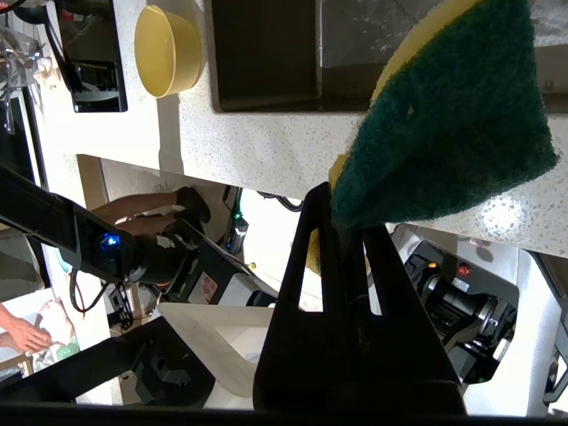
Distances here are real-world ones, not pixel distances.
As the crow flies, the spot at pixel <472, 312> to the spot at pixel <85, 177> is 117.2 cm.
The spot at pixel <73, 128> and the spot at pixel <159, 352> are 89.9 cm apart.
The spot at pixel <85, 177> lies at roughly 117.5 cm from the camera.
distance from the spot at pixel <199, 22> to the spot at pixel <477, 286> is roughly 85.4 cm
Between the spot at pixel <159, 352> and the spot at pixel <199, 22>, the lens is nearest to the spot at pixel <159, 352>.
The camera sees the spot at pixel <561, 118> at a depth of 25.2 cm.
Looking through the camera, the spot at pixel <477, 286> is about 93.7 cm away.
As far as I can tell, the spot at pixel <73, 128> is 103.1 cm from the camera.
